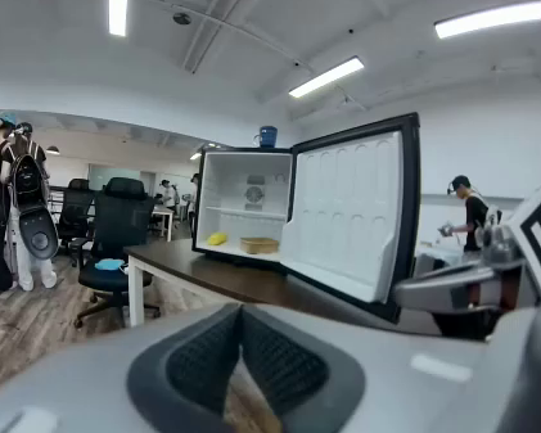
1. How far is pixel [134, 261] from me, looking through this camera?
Roughly 730 mm.
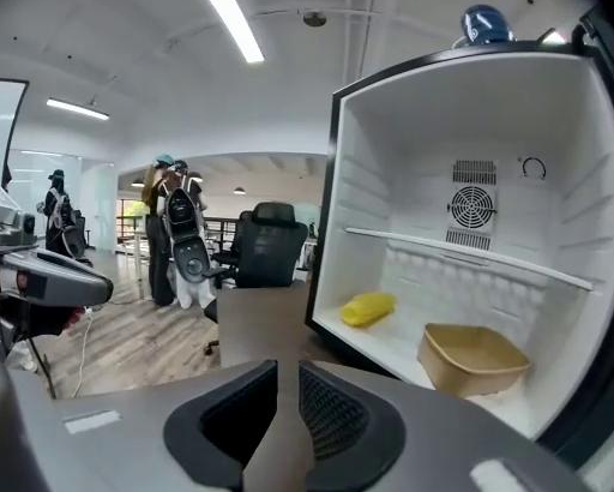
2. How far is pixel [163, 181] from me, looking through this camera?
Roughly 1371 mm.
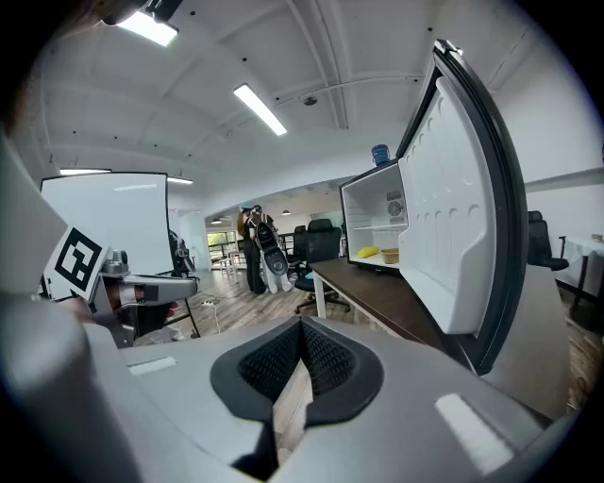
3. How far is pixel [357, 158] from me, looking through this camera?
Roughly 3014 mm.
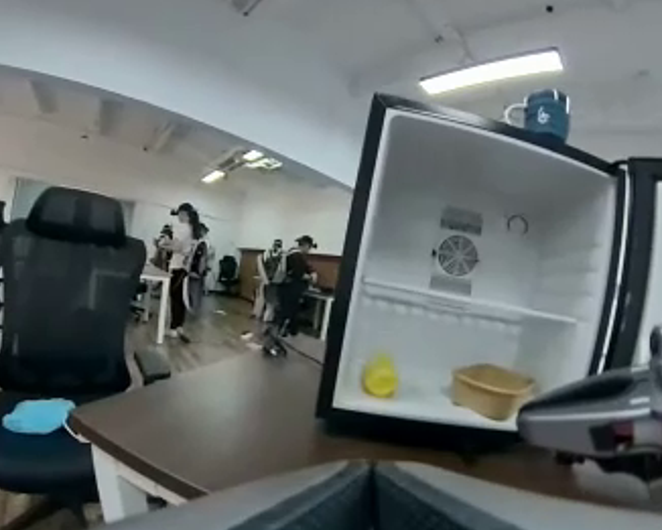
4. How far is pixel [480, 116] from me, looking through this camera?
Roughly 404 mm.
